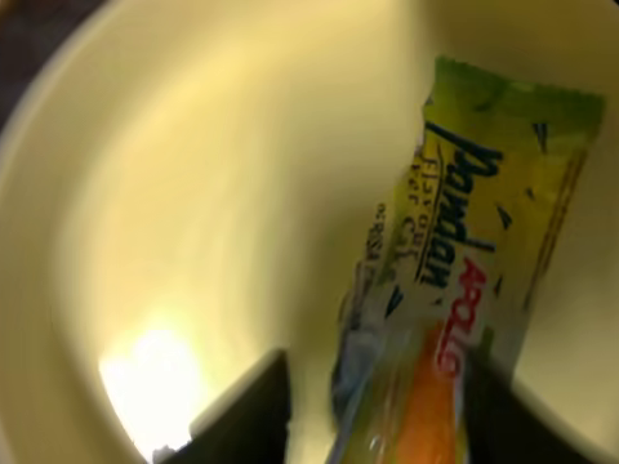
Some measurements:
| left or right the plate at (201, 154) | left |
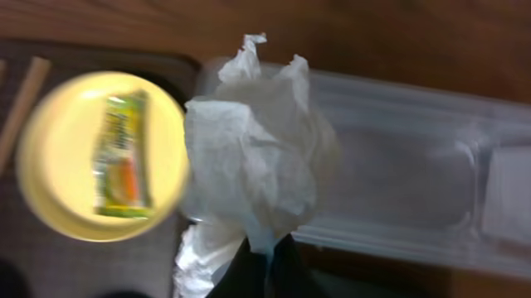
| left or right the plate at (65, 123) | left |
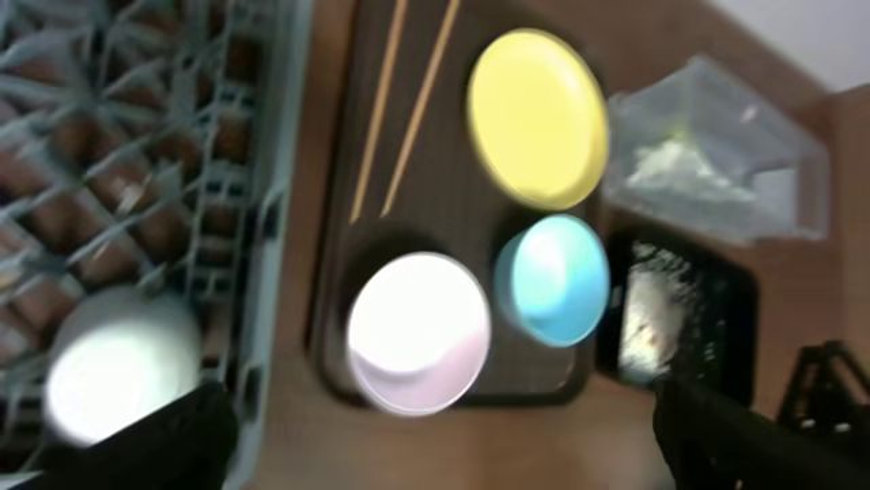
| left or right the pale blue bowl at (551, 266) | right |
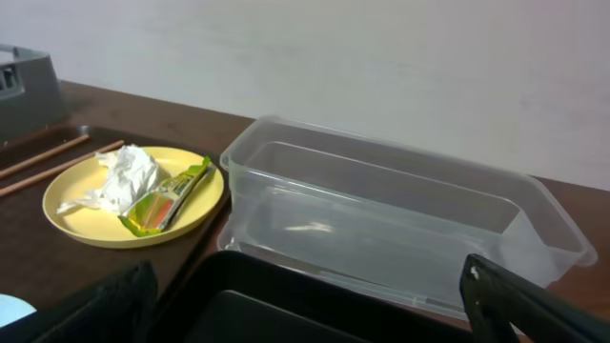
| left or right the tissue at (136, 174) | left |
